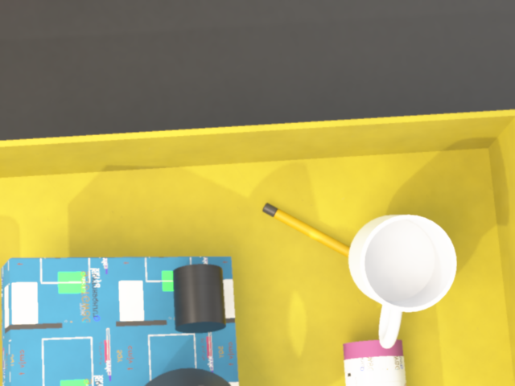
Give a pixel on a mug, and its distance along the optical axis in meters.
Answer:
(401,267), 0.983 meters

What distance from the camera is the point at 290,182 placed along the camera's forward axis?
1.043 m

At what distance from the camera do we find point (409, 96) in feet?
3.492

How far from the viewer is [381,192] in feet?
3.416

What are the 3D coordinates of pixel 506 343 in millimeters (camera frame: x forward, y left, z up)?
(1011, -237, -144)

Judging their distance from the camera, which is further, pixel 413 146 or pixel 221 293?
pixel 413 146

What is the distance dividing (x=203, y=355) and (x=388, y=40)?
37.4 cm

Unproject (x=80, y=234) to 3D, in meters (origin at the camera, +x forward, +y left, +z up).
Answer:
(1.033, 0.173, -0.040)

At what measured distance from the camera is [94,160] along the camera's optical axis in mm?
999

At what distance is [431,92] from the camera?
1065 millimetres

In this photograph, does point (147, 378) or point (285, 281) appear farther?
point (285, 281)

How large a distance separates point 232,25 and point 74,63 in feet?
0.542

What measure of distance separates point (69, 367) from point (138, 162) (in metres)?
0.217

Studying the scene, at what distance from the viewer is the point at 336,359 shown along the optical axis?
3.307 ft

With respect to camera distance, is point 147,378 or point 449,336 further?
point 449,336

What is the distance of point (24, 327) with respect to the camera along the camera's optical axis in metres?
0.897

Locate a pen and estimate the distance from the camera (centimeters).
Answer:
(306, 229), 102.3 centimeters

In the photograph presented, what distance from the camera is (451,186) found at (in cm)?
104.2

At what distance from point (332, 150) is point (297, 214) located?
0.236 feet
